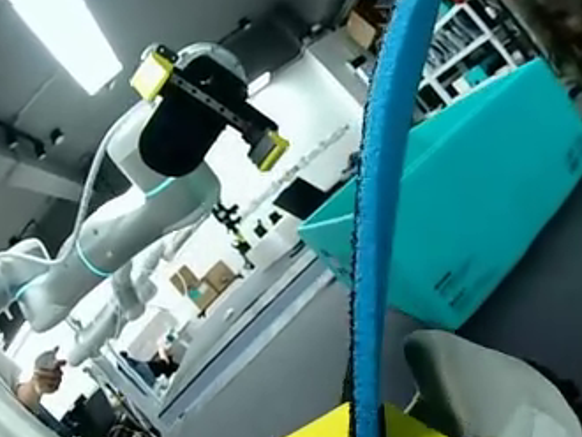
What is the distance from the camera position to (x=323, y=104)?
16.061 feet

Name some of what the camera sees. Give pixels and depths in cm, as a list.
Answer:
- sneaker (508,427): 10.0 cm

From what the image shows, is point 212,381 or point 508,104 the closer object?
point 508,104

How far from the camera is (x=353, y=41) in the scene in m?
4.954

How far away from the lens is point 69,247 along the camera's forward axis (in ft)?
1.729

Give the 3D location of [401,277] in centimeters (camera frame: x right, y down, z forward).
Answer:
(9.5, 5.1, 30.8)

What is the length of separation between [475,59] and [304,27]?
268.4 cm

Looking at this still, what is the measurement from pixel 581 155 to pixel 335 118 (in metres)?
4.730

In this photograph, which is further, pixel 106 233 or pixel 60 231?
pixel 60 231

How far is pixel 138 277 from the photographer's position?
2088 millimetres

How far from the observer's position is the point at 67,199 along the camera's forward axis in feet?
14.964

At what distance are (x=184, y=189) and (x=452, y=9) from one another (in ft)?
10.459

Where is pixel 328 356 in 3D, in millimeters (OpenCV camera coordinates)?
(47, 183, 467)

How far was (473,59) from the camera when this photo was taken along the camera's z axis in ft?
10.408

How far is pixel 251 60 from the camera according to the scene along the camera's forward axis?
4855 mm

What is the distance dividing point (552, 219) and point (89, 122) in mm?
4758

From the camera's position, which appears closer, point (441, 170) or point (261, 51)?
point (441, 170)

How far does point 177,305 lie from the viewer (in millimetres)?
4421
